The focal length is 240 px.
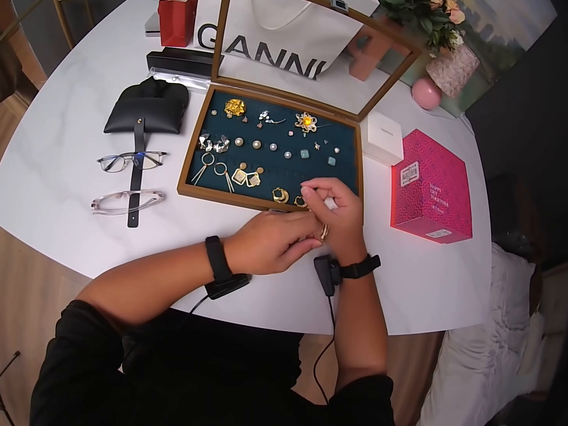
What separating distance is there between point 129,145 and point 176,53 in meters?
0.289

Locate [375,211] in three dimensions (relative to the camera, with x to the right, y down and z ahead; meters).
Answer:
(0.194, -0.001, 0.482)

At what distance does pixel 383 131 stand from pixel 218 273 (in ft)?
1.533

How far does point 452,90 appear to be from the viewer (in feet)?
1.774

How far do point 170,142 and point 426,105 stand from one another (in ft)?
2.719

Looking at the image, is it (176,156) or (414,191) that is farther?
(414,191)

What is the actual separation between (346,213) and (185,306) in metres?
0.298

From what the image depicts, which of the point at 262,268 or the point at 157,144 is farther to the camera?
the point at 157,144

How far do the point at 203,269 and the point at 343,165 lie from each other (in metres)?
0.338

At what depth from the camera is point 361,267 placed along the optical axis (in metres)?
0.370

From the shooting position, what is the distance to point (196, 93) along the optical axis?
1.463 feet

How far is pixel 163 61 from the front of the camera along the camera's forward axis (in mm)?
416

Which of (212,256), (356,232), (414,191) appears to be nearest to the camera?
(212,256)

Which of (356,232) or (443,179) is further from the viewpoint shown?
(443,179)

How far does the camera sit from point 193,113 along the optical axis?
43.3 centimetres

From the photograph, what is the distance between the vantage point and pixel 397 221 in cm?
48.5

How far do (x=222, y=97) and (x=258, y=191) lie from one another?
21.4 cm

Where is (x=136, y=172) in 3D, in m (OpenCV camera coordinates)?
(-0.270, -0.072, 0.374)

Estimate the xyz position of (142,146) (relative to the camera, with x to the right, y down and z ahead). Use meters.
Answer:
(-0.261, -0.123, 0.377)

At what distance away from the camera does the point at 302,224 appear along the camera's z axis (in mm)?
316

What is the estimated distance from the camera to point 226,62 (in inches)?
19.41

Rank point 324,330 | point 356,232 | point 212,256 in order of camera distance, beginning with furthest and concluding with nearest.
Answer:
point 324,330 → point 356,232 → point 212,256

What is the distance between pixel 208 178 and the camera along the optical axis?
0.398m
